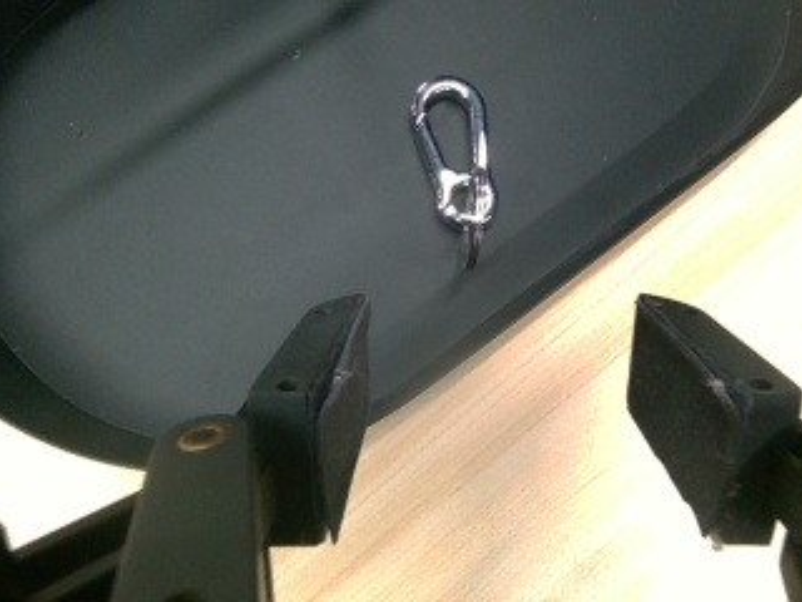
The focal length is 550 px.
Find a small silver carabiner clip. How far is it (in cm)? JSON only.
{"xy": [469, 184], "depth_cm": 17.2}
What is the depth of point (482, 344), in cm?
16.9
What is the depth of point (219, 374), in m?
0.156
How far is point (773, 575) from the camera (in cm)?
17.7
